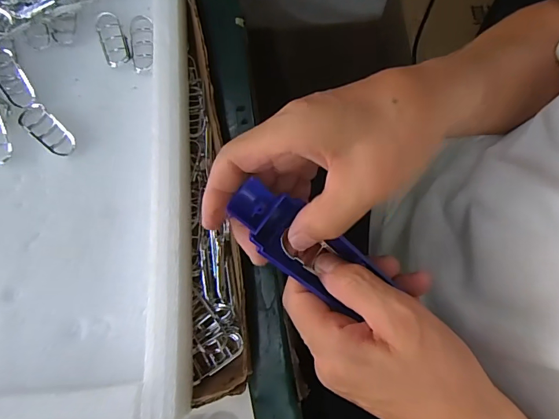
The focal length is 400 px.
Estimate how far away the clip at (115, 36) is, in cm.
32.4
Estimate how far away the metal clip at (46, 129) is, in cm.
29.9
